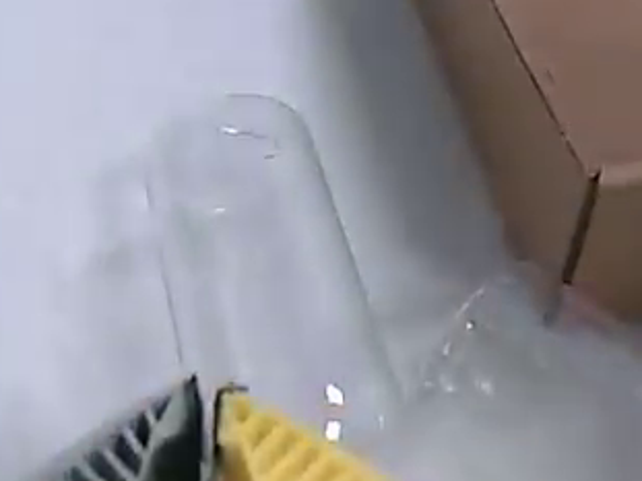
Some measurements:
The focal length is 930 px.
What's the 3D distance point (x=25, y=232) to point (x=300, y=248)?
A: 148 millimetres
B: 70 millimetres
B: 70 millimetres
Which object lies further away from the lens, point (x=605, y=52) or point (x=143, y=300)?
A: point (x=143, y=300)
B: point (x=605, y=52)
B: point (x=605, y=52)
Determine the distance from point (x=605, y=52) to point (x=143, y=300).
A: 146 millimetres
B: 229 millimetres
A: 146 millimetres
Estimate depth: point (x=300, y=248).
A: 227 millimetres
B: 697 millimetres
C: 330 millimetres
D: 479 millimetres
A: 227 millimetres
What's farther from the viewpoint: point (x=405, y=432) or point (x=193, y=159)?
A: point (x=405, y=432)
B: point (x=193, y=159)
B: point (x=193, y=159)
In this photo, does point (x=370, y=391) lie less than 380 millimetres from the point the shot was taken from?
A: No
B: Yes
B: Yes
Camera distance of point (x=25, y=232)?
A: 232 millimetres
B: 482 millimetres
A: 232 millimetres
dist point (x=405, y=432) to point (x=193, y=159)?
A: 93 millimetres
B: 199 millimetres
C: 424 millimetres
A: 93 millimetres
